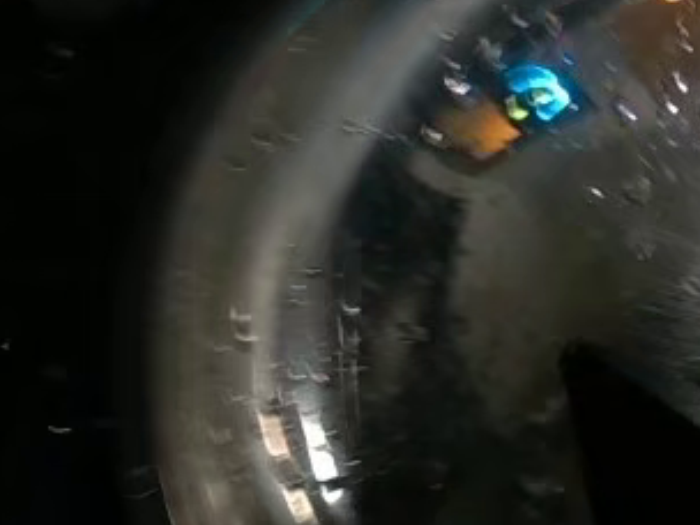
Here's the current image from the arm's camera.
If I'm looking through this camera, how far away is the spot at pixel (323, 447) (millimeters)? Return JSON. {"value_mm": 139}
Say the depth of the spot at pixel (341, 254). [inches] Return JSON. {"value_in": 6.0}
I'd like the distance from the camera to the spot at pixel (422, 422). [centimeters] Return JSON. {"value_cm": 14.3}
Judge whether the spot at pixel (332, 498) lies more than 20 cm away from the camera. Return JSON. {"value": false}
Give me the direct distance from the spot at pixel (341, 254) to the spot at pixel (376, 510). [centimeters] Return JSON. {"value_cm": 4.2}
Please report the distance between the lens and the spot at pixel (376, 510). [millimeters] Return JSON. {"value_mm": 134}
